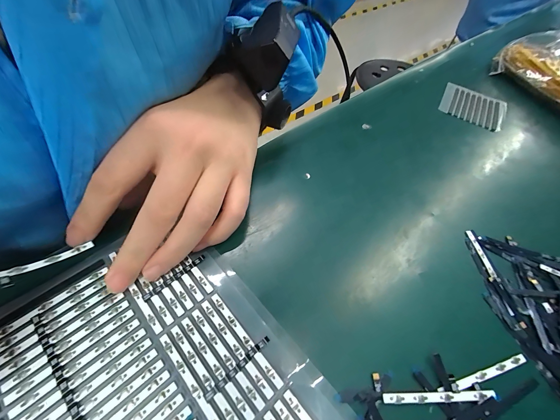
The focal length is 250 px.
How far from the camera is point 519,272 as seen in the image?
174 mm

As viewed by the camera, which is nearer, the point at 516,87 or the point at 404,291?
the point at 404,291

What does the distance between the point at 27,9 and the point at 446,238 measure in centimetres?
25.7

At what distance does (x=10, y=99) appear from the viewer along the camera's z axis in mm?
113

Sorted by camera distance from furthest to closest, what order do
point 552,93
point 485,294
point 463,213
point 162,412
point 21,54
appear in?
point 552,93
point 463,213
point 485,294
point 162,412
point 21,54

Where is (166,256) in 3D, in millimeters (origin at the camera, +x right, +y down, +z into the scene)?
(-65, 26, 145)

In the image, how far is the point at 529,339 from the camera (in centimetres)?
14.9

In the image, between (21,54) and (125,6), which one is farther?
(125,6)

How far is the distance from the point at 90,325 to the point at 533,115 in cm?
47.3

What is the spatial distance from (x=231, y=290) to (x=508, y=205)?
238 mm

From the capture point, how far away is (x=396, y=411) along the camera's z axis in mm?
125

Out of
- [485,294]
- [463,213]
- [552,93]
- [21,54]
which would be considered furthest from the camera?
[552,93]

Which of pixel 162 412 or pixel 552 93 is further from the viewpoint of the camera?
pixel 552 93

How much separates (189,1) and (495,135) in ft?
1.003

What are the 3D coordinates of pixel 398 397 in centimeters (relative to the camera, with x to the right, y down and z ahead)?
(6.0, 9.5, 12.8)

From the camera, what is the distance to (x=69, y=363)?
12.6cm

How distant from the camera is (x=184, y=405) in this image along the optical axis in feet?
0.396

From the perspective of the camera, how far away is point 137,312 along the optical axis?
141 mm

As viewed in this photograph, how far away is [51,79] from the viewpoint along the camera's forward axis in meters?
0.107

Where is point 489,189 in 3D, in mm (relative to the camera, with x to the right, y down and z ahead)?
(184, -18, 221)

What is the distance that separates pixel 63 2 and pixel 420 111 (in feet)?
1.006

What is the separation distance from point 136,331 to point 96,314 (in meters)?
0.025

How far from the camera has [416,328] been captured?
14.9 centimetres
